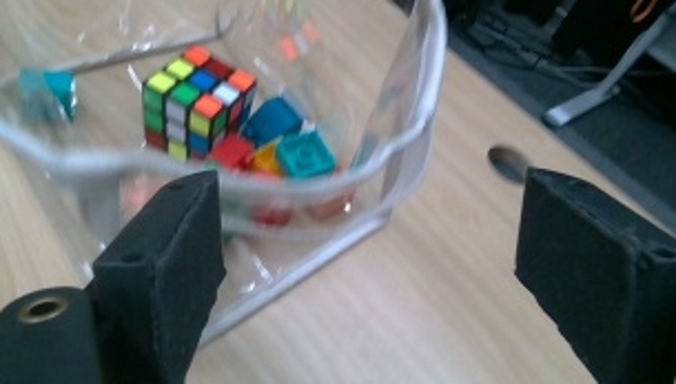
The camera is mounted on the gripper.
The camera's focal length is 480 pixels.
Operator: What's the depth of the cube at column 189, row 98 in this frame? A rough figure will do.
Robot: 31 cm.
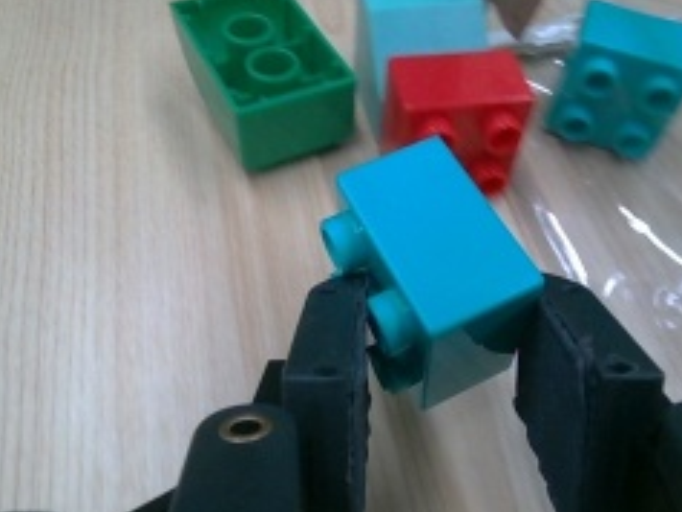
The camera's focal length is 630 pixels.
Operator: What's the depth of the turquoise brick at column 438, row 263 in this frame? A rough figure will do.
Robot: 9 cm.
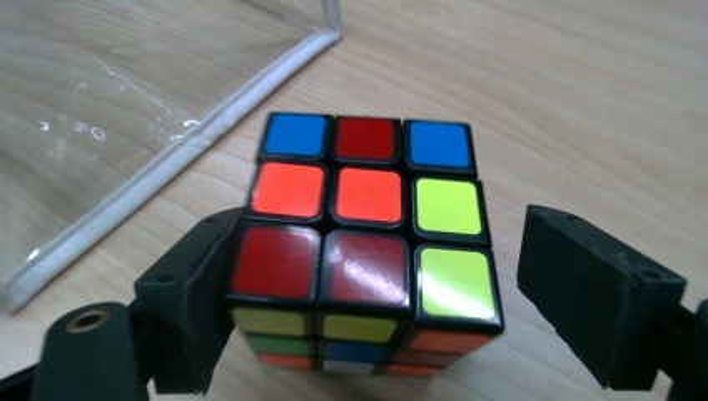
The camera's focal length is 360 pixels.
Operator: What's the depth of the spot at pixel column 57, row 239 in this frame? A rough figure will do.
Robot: 14 cm.
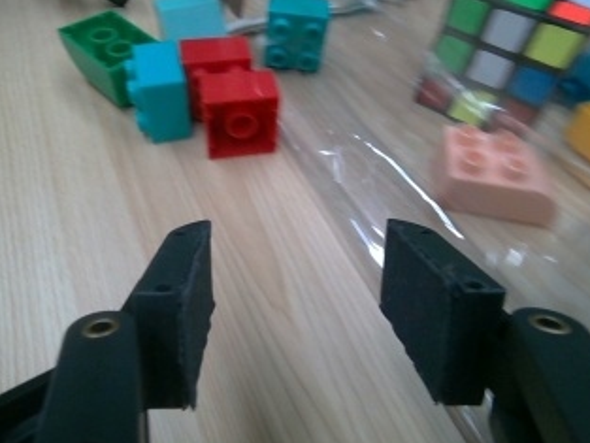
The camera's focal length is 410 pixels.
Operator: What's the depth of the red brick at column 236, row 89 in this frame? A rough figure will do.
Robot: 16 cm.
